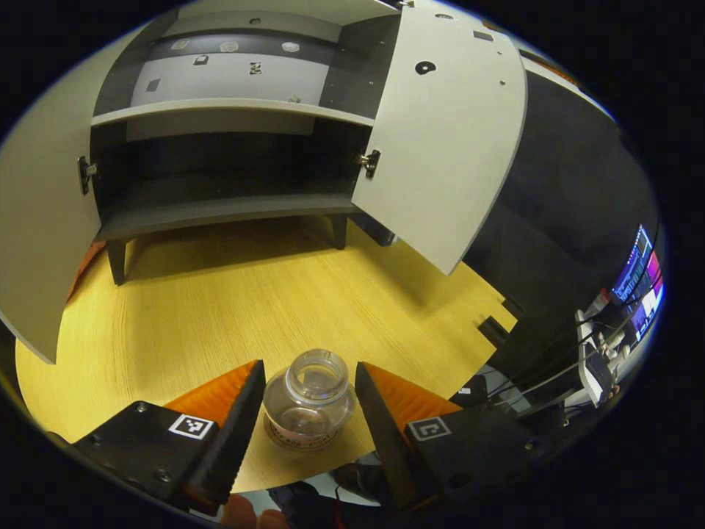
Compute the depth difference, the surface at x=322, y=156 minus the yellow wooden worktop at x=212, y=308.
Approximately 21.6 centimeters
Estimate the camera's range to the surface at x=351, y=356.
Approximately 32.1 centimeters
How far into the scene is the surface at x=313, y=148, counting from the camera?
Approximately 55.0 centimeters
delta depth the surface at x=269, y=293 vs the surface at x=434, y=151?
Approximately 9.0 centimeters
Has the surface at x=153, y=336 got more than 11 centimeters of space between it and the camera? Yes or no?
Yes
Tell me how far it is between the surface at x=466, y=226 and the yellow wooden worktop at x=212, y=308.
Approximately 39.2 centimeters
Estimate how far from the lens the surface at x=466, y=226 is.
Approximately 27.6 centimeters
Measure the straight-line distance from the surface at x=434, y=151 to the surface at x=351, y=356.
Approximately 35.6 centimeters
